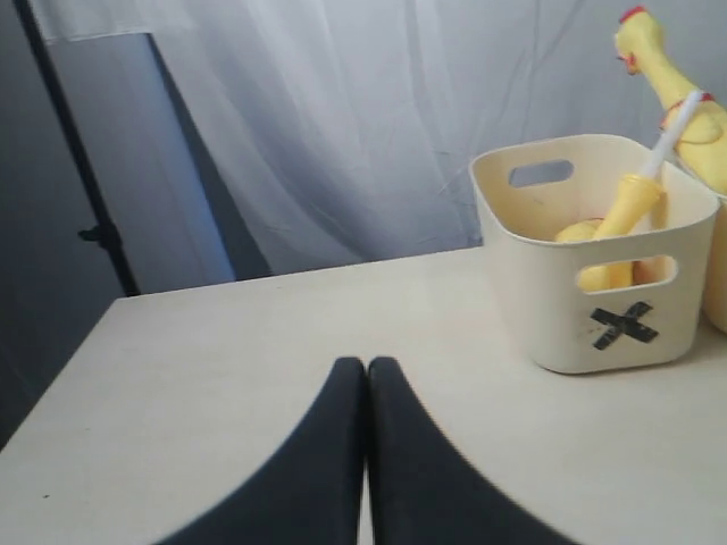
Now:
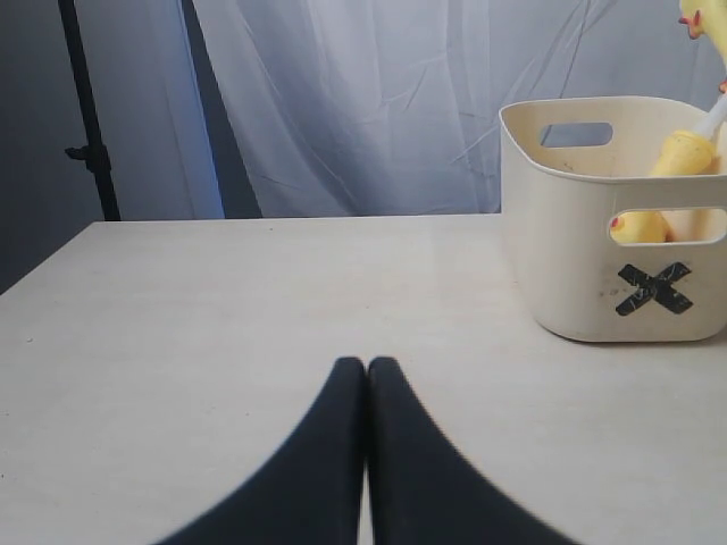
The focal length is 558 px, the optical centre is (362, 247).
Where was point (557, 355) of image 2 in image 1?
[548, 390]
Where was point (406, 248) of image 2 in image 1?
[404, 294]
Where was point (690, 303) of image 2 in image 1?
[656, 333]
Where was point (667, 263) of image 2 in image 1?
[631, 304]
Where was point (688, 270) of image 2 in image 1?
[650, 307]
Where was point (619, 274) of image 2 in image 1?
[591, 317]
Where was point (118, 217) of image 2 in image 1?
[137, 289]
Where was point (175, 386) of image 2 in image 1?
[221, 464]
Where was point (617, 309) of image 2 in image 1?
[595, 345]
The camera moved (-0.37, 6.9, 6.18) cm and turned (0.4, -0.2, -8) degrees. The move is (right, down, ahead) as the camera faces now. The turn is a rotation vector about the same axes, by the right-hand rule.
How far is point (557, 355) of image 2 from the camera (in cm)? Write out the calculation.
Same point in image 1: (548, 390)
Lens distortion: small
Without the rotation = (548, 390) rotated by (-0.4, 0.2, 8) degrees = (528, 419)
Parallax in y = 419 - 355 = 64 px
Pixels from centre = 419 - 247 = 172 px
Depth = (focal length * move down - pixels from centre * move ahead) / parallax = (558 * 6.9 - 172 * 6.18) / 64 = (3850.2 - 1062.96) / 64 = 2787.24 / 64 = 43.6 cm
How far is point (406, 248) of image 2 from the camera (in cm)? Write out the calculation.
Same point in image 1: (404, 294)
Lens distortion: small
Without the rotation = (404, 294) rotated by (-0.4, 0.2, 8) degrees = (399, 303)
Parallax in y = 303 - 248 = 55 px
Pixels from centre = 303 - 247 = 56 px
Depth = (focal length * move down - pixels from centre * move ahead) / parallax = (558 * 6.9 - 56 * 6.18) / 55 = (3850.2 - 346.08) / 55 = 3504.12 / 55 = 63.7 cm
